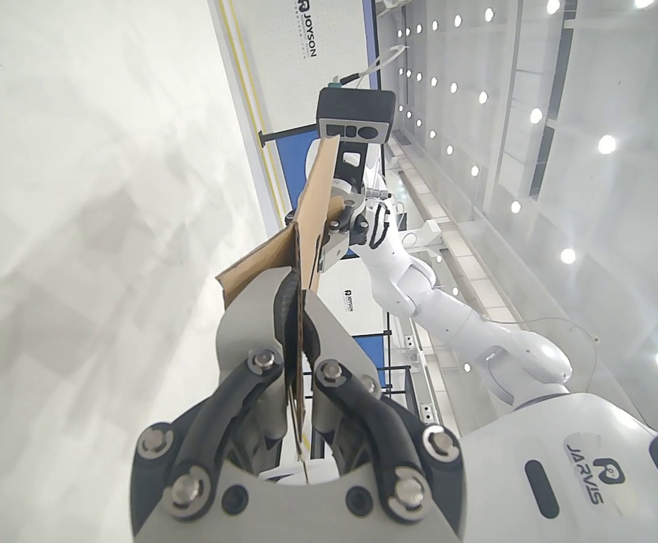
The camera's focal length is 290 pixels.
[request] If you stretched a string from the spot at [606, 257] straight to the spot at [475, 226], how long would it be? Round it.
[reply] 2.6 m.
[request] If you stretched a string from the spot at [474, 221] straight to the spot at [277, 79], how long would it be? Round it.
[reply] 5.0 m.
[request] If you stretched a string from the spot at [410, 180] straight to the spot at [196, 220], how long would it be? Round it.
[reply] 7.3 m.
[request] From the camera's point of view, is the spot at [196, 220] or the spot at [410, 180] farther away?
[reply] The spot at [410, 180].
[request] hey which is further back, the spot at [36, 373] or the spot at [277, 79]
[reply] The spot at [277, 79].
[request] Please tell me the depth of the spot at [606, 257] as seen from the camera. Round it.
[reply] 3.7 m.
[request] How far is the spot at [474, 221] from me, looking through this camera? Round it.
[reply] 6.2 m.
